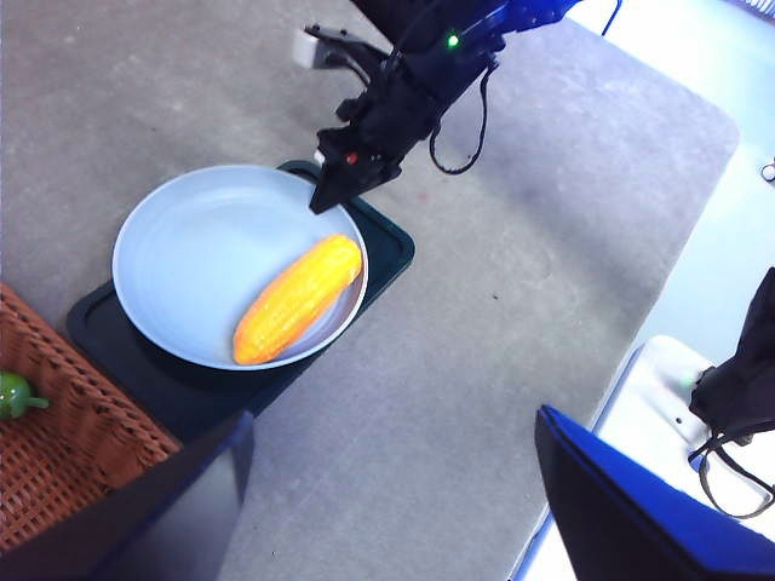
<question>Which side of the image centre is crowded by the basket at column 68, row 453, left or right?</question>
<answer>left</answer>
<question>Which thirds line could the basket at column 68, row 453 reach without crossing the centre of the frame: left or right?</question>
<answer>left</answer>
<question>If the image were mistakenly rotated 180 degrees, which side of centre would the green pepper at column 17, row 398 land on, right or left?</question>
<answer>right</answer>
